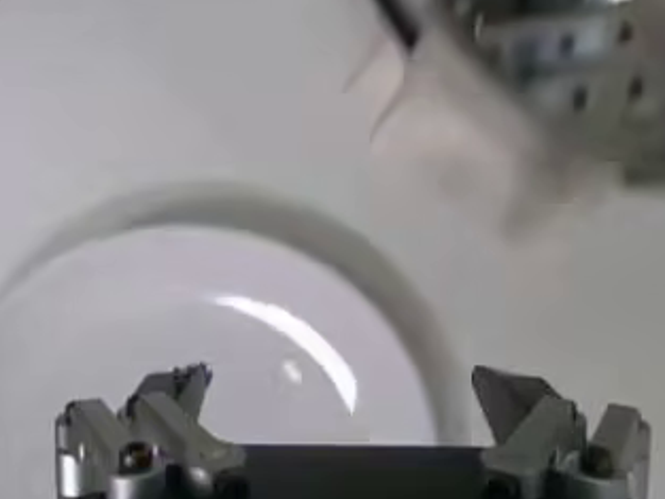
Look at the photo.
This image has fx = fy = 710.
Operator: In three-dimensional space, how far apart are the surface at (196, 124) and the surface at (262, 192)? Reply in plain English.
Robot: My estimate is 5.8 centimetres.
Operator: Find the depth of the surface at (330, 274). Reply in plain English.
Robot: That's 42.1 centimetres.
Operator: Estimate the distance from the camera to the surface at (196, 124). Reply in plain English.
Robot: Approximately 43.1 centimetres.
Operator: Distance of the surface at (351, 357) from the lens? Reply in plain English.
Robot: 43.8 centimetres or so.
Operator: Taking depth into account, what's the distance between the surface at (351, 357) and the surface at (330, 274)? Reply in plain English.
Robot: Around 5.6 centimetres, point to point.
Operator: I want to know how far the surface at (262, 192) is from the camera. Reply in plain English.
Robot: That's 43.9 centimetres.
